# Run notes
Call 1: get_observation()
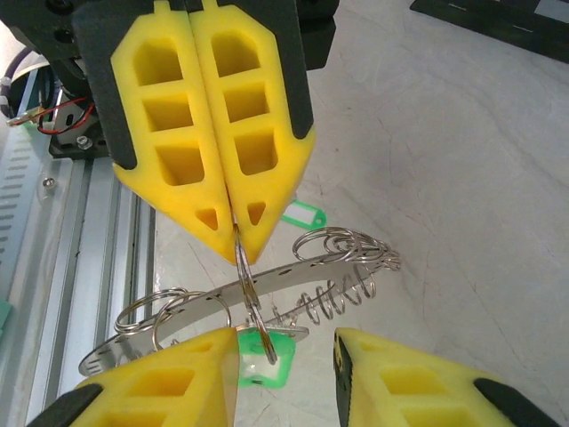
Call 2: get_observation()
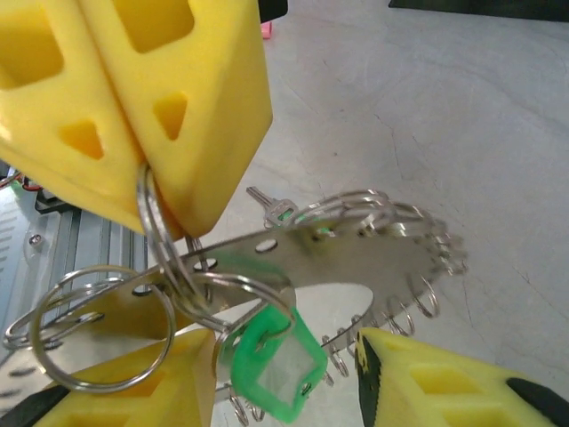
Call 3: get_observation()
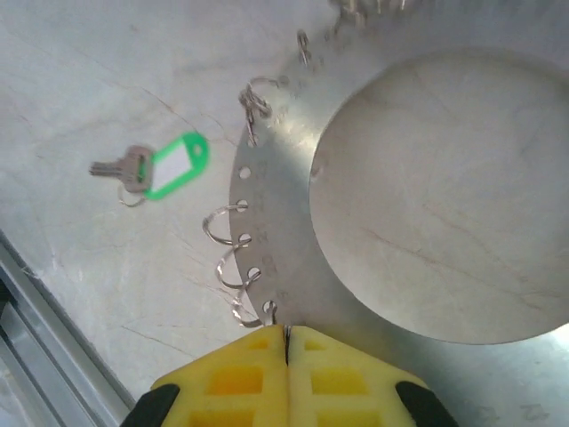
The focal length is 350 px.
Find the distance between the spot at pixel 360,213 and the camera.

roughly 13.7 cm

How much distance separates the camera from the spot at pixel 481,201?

roughly 11.8 cm

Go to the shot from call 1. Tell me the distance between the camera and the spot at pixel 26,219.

roughly 30.3 cm

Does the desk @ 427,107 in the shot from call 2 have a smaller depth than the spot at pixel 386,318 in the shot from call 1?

nope

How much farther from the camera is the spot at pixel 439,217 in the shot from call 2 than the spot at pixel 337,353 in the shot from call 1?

17.6 cm

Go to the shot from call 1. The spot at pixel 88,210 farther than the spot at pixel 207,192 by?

roughly 22.2 cm

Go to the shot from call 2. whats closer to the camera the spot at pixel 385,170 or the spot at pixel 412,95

the spot at pixel 385,170

